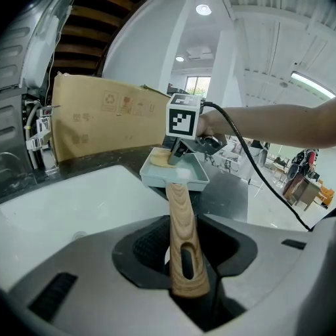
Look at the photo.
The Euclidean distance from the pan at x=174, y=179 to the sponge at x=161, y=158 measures 0.125 meters.
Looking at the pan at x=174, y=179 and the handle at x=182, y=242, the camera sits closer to the handle.
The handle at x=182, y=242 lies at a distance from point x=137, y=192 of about 0.170 meters.
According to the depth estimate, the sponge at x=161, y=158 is 0.318 meters from the camera.
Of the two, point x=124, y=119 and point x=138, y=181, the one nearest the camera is point x=138, y=181.
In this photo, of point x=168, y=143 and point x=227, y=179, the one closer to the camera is point x=227, y=179.
